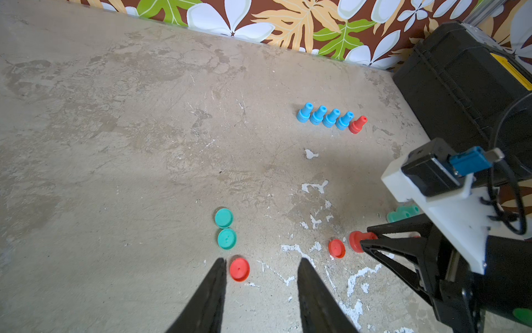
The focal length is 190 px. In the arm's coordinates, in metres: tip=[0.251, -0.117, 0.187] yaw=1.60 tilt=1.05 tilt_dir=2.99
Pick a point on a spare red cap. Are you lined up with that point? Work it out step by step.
Spare red cap: at (239, 268)
Going straight down, the gripper lands at: (223, 279)
Gap right in the picture: about 0.019 m
Gap up in the picture: about 0.012 m
Picture right, in the arm's axes = (cos(yaw), sin(yaw)) = (cos(1.60), sin(1.60)) = (-0.029, 1.000)
Picture up, in the arm's axes = (-sin(yaw), cos(yaw)) = (-1.000, -0.029)
Move = gap right * picture right + gap up * picture up = 0.019 * (-0.029, 1.000) + 0.012 * (-1.000, -0.029) = (-0.013, 0.019) m
New position = tip + move = (0.251, -0.117) + (-0.013, 0.019) = (0.238, -0.098) m
Distance to move = sqrt((-0.013)^2 + 0.019^2) = 0.023 m
Lined up (within 0.02 m)? 0.023 >= 0.02, so no
